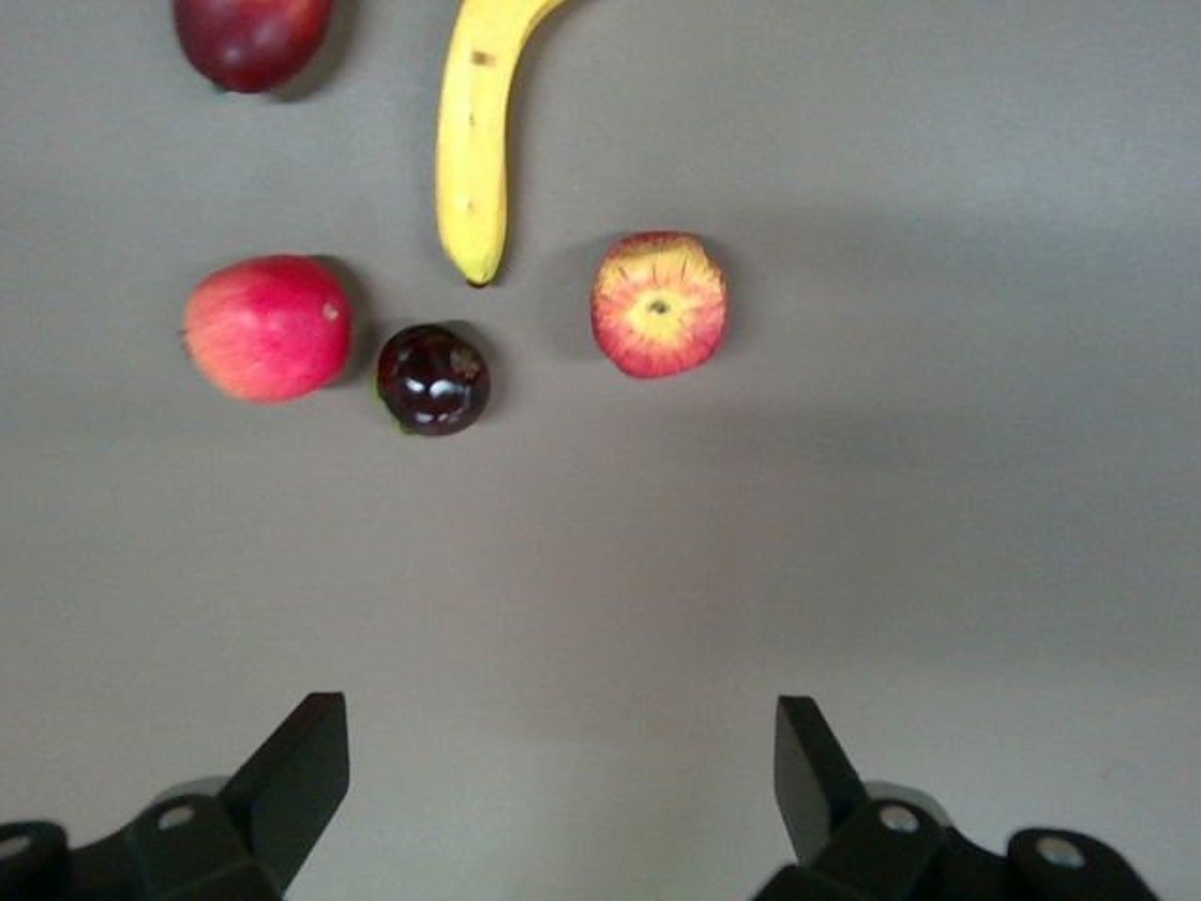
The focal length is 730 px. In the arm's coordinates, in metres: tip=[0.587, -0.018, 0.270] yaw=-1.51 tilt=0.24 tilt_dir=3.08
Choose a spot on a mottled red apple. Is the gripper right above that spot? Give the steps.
Mottled red apple: pixel (269, 318)
Where the gripper would land: (601, 414)
Error right in the image ≈ -0.157 m
Error up in the image ≈ 0.068 m
Image right, in the arm's axes = (cos(yaw), sin(yaw)) = (cos(-1.51), sin(-1.51)) = (0.061, -0.998)
Image up, in the arm's axes = (-sin(yaw), cos(yaw)) = (0.998, 0.061)
Move = error right × image right + error up × image up = -0.157 × (0.061, -0.998) + 0.068 × (0.998, 0.061) = (0.058, 0.161) m
Goal = tip + move = (0.587, -0.018) + (0.058, 0.161) = (0.645, 0.143) m
Distance to move = √(0.058² + 0.161²) = 0.171 m
Lined up (within 0.02 m)? 0.171 ≥ 0.02, so no
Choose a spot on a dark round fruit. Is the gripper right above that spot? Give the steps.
Dark round fruit: pixel (432, 376)
Where the gripper would land: (601, 414)
Error right in the image ≈ -0.084 m
Error up in the image ≈ 0.034 m
Image right, in the arm's axes = (cos(yaw), sin(yaw)) = (cos(-1.51), sin(-1.51)) = (0.061, -0.998)
Image up, in the arm's axes = (-sin(yaw), cos(yaw)) = (0.998, 0.061)
Move = error right × image right + error up × image up = -0.084 × (0.061, -0.998) + 0.034 × (0.998, 0.061) = (0.029, 0.086) m
Goal = tip + move = (0.587, -0.018) + (0.029, 0.086) = (0.616, 0.068) m
Distance to move = √(0.029² + 0.086²) = 0.091 m
Lined up (within 0.02 m)? 0.091 ≥ 0.02, so no
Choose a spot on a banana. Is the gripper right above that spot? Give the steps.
Banana: pixel (490, 36)
Where the gripper would land: (601, 414)
Error right in the image ≈ -0.045 m
Error up in the image ≈ 0.189 m
Image right, in the arm's axes = (cos(yaw), sin(yaw)) = (cos(-1.51), sin(-1.51)) = (0.061, -0.998)
Image up, in the arm's axes = (-sin(yaw), cos(yaw)) = (0.998, 0.061)
Move = error right × image right + error up × image up = -0.045 × (0.061, -0.998) + 0.189 × (0.998, 0.061) = (0.186, 0.056) m
Goal = tip + move = (0.587, -0.018) + (0.186, 0.056) = (0.773, 0.038) m
Distance to move = √(0.186² + 0.056²) = 0.194 m
Lined up (within 0.02 m)? 0.194 ≥ 0.02, so no
